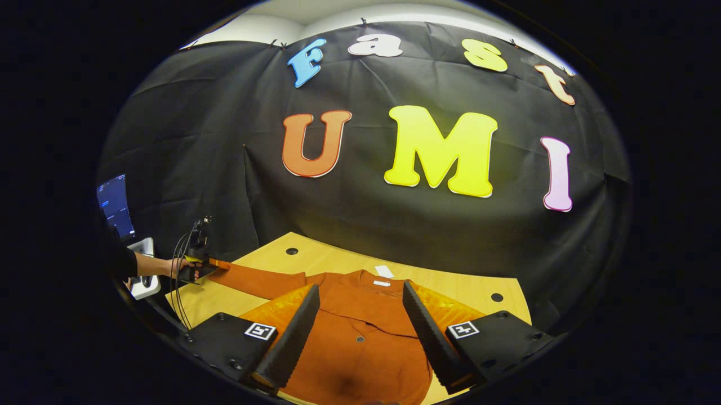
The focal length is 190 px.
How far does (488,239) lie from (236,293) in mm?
899

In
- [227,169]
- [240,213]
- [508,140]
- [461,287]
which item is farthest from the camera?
[240,213]

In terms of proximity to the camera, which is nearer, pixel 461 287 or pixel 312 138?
pixel 461 287

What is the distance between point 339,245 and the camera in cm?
78.9

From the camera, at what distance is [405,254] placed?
682 mm

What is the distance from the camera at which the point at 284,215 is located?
2.808ft

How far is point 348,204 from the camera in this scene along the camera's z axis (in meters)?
0.707

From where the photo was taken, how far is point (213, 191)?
621 millimetres

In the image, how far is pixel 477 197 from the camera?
0.526m

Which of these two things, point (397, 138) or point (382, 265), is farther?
point (382, 265)

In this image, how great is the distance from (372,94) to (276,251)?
0.831 meters

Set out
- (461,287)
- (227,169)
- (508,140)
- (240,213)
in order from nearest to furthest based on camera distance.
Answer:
(508,140), (461,287), (227,169), (240,213)

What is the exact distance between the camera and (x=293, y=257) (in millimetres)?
680

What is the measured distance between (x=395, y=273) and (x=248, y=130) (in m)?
1.025

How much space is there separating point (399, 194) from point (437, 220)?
17.4 cm

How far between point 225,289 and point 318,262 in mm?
390

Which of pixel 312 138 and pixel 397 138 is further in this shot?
pixel 312 138

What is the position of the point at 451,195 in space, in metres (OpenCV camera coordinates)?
(0.306, -0.045, 0.562)

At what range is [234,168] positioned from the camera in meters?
0.717

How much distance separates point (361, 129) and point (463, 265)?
71.9cm

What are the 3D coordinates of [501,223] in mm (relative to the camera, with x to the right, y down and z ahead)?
(501, 65, 507)

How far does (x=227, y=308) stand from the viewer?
0.341m

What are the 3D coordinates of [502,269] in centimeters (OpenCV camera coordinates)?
(58.5, 29.6, 54.0)
